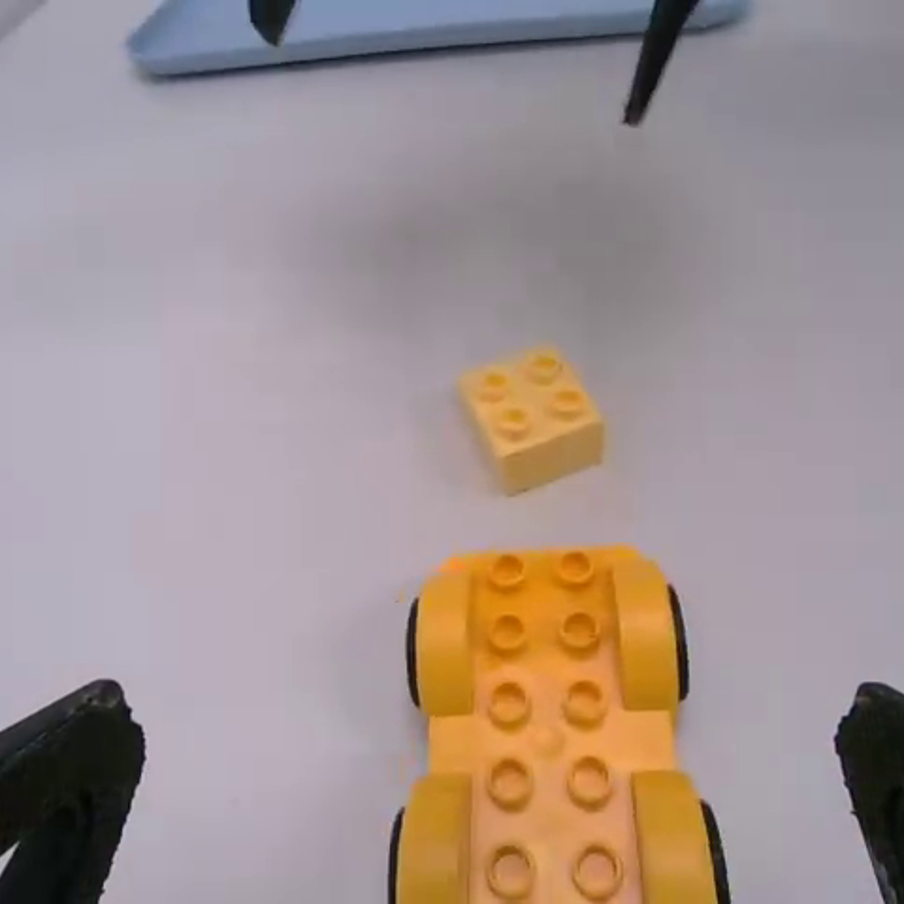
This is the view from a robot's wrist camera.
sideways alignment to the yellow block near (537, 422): 15 mm to the right
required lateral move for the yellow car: Right
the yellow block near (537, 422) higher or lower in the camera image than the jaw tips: Higher
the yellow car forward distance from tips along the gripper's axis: 57 mm
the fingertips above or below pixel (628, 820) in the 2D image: Above
